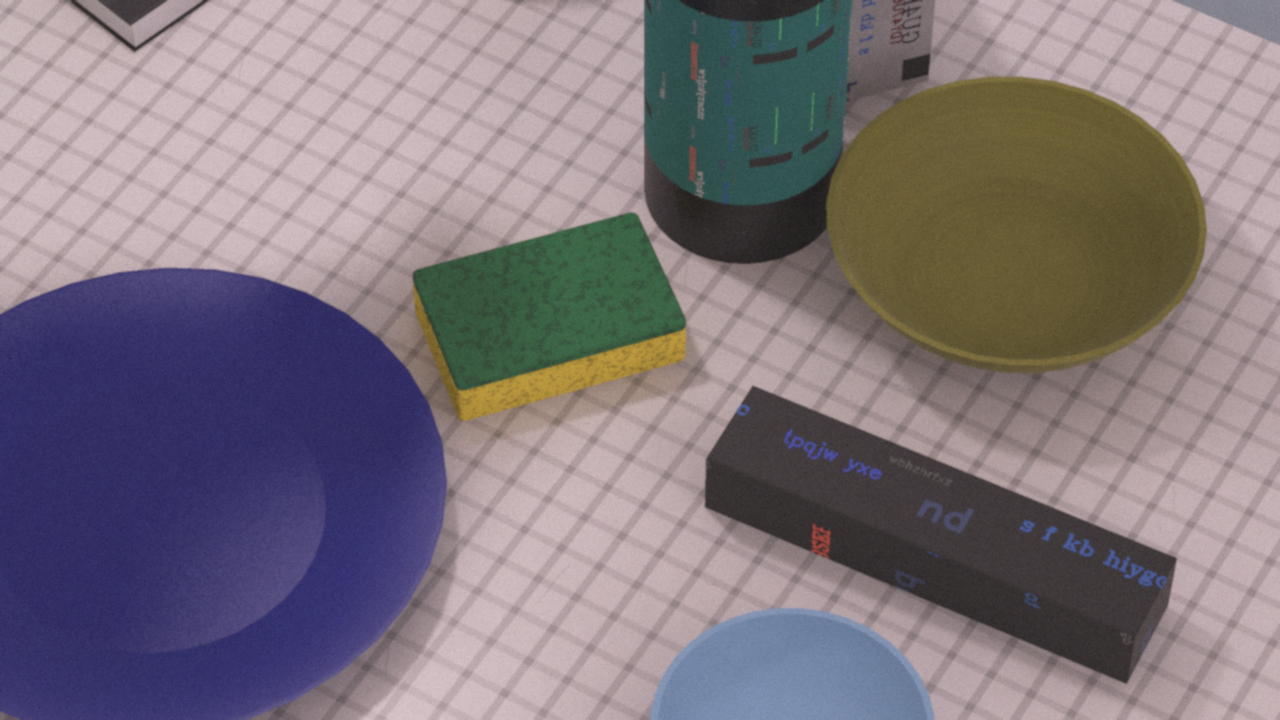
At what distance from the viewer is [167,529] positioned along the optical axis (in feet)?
5.132

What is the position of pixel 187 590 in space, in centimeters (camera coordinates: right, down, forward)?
(-18.6, 9.5, 154.5)

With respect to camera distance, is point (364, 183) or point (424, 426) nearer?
point (424, 426)

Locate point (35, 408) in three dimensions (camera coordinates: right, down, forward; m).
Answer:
(-0.257, 0.021, 1.600)

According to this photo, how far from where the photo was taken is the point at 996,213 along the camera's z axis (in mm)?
1671

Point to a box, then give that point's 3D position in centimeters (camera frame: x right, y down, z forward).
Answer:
[939,533], at (12.1, 7.0, 152.4)

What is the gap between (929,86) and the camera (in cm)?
172.4

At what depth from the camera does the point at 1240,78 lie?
1.727 metres

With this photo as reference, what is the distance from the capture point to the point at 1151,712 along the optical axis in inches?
59.55

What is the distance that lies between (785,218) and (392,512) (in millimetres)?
223

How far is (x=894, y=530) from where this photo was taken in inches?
60.03

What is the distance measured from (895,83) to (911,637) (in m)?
0.302

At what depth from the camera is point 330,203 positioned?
168.0 cm

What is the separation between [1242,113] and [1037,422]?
0.206 m

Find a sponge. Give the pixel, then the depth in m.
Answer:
(549,315), 1.604 m

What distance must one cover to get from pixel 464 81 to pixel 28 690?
38.1cm

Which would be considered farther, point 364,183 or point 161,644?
point 364,183

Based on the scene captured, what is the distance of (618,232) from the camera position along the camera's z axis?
5.357 feet
